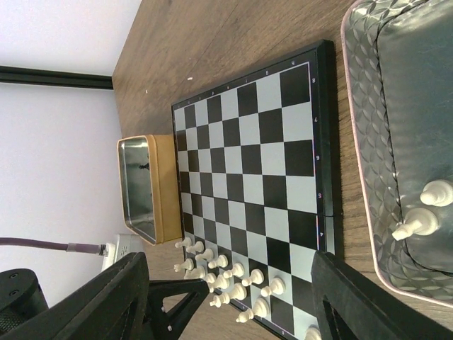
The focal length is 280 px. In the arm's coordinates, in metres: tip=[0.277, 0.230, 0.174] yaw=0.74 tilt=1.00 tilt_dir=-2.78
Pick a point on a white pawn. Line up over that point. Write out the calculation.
White pawn: pixel (277, 287)
Going straight down, the gripper lands at: (417, 207)
Offset right in the image: about -0.108 m
Offset up in the image: about -0.102 m
Image right, in the arm's axes = (cos(yaw), sin(yaw)) = (cos(0.74), sin(0.74)) = (0.738, 0.674)
Image up, in the arm's axes = (-sin(yaw), cos(yaw)) = (-0.674, 0.738)
Move = offset right * image right + offset up * image up = -0.108 * (0.738, 0.674) + (-0.102) * (-0.674, 0.738) = (-0.011, -0.148) m
Target = tip + move = (0.277, 0.230) + (-0.011, -0.148) = (0.266, 0.082) m
Distance to move = sqrt((-0.011)^2 + (-0.148)^2) = 0.148 m
Lined up already (within 0.02 m)? 0.148 >= 0.02, so no
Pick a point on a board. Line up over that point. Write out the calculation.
Board: pixel (257, 134)
Going straight down, the gripper lands at: (417, 207)
Offset right in the image: about -0.144 m
Offset up in the image: about 0.047 m
Image right, in the arm's axes = (cos(yaw), sin(yaw)) = (cos(0.74), sin(0.74)) = (0.738, 0.674)
Image up, in the arm's axes = (-sin(yaw), cos(yaw)) = (-0.674, 0.738)
Move = offset right * image right + offset up * image up = -0.144 * (0.738, 0.674) + 0.047 * (-0.674, 0.738) = (-0.138, -0.062) m
Target = tip + move = (0.277, 0.230) + (-0.138, -0.062) = (0.139, 0.168) m
Distance to move = sqrt((-0.138)^2 + (-0.062)^2) = 0.151 m
Lined up already (within 0.02 m)? 0.151 >= 0.02, so no
